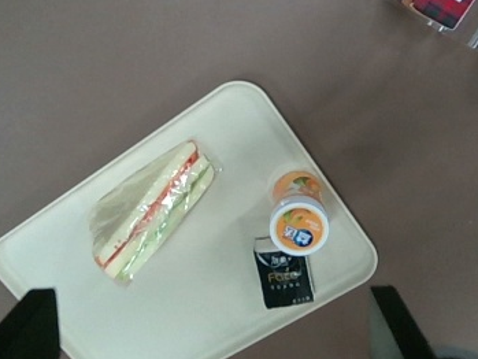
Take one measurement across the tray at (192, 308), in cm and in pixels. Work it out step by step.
Real span ≈ 26.4 cm
Opposite edges: (115, 160), (244, 347)
Span in the image = sqrt((244 - 115)^2 + (347 - 160)^2) = 227 px
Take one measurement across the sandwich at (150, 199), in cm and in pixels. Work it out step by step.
Real span ≈ 16.4 cm
Opposite edges: (96, 261), (197, 147)
Span in the image = sqrt((197 - 96)^2 + (261 - 147)^2) = 152 px
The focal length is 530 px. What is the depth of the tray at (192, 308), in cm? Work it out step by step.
Distance from the camera = focal length * real span / span in the image = 530 * 26.4 / 227 = 61.6 cm
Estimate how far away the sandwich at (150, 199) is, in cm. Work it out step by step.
Distance from the camera = focal length * real span / span in the image = 530 * 16.4 / 152 = 57.2 cm
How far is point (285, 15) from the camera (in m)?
0.539
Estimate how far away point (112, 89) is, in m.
0.565
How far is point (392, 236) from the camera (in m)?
0.580
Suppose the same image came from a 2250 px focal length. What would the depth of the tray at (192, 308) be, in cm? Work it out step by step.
Distance from the camera = focal length * real span / span in the image = 2250 * 26.4 / 227 = 261.7 cm
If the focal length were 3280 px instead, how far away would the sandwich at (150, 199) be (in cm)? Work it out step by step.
Distance from the camera = focal length * real span / span in the image = 3280 * 16.4 / 152 = 353.9 cm
